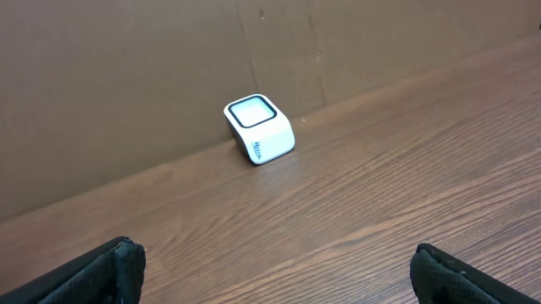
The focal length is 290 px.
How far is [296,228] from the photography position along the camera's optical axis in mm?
349

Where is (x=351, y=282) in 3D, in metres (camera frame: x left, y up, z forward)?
(-0.077, -0.124, 0.268)

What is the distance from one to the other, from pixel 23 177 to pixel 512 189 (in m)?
0.798

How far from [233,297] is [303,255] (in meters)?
0.085

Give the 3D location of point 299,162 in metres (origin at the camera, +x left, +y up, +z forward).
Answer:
(-0.049, -0.018, 0.480)

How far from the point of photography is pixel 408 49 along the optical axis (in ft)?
2.236

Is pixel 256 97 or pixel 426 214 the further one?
pixel 256 97

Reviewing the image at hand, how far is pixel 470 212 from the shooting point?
0.303m

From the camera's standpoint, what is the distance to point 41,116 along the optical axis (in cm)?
53.0

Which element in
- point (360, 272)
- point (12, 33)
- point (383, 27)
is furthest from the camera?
point (383, 27)

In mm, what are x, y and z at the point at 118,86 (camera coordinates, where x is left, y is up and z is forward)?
(289, 124, 545)

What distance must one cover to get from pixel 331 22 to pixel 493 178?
1.420 ft

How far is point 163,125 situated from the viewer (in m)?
0.595

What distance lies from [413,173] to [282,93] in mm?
344

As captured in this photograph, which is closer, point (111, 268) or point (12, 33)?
point (111, 268)

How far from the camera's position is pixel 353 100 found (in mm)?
661

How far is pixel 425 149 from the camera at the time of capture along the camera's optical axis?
423 millimetres

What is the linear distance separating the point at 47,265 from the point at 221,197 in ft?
0.859

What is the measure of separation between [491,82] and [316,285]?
1.863 ft

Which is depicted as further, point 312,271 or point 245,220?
point 245,220

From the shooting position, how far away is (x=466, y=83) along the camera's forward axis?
58.8cm

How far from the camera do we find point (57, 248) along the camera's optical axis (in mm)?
439

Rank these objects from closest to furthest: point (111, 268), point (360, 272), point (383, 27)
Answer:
point (111, 268), point (360, 272), point (383, 27)
